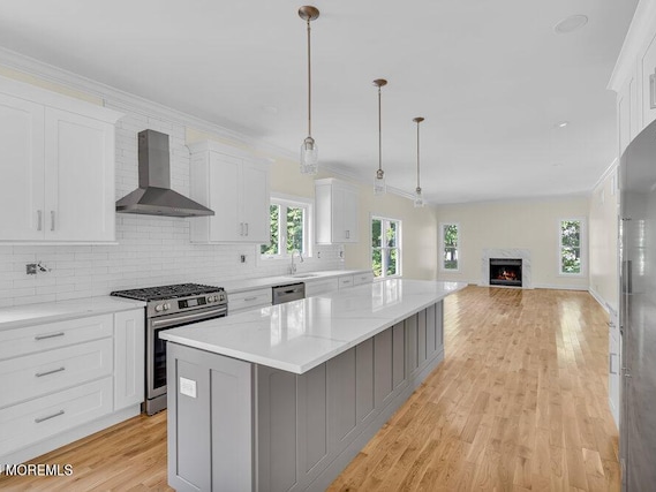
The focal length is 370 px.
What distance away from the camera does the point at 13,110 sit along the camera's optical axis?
2316 millimetres

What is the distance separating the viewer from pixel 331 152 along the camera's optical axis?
5234 mm

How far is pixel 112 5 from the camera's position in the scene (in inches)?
80.4

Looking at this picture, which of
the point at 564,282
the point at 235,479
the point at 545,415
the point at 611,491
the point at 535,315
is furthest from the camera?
the point at 564,282

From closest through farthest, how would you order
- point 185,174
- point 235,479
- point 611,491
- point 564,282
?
point 235,479 < point 611,491 < point 185,174 < point 564,282

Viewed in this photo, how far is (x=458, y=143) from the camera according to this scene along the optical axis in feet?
15.7

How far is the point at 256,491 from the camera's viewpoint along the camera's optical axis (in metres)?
1.58

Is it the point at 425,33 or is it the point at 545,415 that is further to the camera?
the point at 545,415

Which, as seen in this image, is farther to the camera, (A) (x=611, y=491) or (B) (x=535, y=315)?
(B) (x=535, y=315)

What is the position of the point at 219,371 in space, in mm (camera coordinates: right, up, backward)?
(-490, -569, -1664)

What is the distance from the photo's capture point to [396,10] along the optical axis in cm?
209

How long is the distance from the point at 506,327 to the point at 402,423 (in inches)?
148

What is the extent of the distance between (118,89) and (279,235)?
2643mm

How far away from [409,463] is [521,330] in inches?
164

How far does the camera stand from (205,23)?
2.22 m

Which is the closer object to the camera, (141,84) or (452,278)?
(141,84)

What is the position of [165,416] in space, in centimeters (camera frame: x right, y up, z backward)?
(-127, -133, -287)

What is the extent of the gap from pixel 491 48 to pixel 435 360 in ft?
9.49

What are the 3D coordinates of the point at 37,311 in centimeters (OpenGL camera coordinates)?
(-191, -43, -241)

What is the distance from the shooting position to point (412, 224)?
380 inches

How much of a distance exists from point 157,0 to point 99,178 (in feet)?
4.53

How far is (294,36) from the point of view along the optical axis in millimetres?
2353

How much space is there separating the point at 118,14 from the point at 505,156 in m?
5.12
